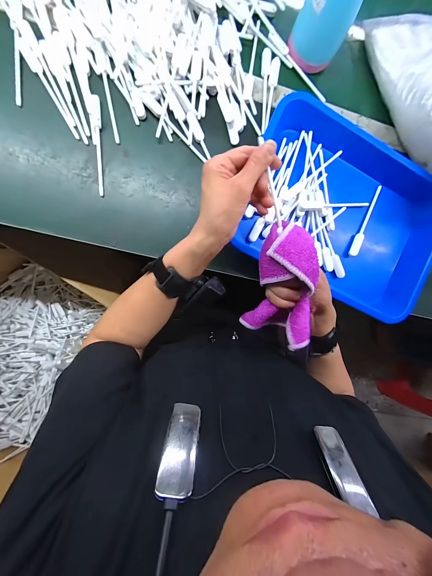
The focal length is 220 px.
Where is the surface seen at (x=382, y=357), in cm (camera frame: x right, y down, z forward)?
(86.3, 36.1, 115.1)

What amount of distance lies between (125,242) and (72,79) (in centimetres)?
24.7

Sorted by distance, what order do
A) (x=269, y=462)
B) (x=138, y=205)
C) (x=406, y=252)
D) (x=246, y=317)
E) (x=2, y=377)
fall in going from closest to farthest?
(x=269, y=462), (x=246, y=317), (x=138, y=205), (x=406, y=252), (x=2, y=377)

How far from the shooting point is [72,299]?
0.69 m

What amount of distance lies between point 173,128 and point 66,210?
0.21 metres

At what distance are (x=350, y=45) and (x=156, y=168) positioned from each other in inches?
17.38

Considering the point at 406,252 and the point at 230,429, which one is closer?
the point at 230,429

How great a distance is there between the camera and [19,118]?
0.33 m

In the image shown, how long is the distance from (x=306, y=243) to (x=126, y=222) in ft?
0.92

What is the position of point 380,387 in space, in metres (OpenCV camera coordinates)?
(0.935, 0.567, 1.263)

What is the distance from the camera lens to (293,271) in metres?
0.26

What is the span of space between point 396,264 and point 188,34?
20.46 inches

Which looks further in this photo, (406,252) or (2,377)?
(2,377)

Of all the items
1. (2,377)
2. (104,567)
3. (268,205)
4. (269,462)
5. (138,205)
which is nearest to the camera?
(104,567)

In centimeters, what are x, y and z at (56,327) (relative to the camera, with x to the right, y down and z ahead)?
(-46.7, 11.5, 65.0)

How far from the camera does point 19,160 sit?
332 mm

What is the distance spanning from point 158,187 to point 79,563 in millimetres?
405

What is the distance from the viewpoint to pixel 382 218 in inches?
18.50

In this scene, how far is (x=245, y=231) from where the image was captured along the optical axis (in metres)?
0.38

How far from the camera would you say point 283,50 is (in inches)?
14.88

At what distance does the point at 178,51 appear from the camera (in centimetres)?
33.1

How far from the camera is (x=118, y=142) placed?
1.156ft

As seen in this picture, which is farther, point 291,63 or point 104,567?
point 291,63
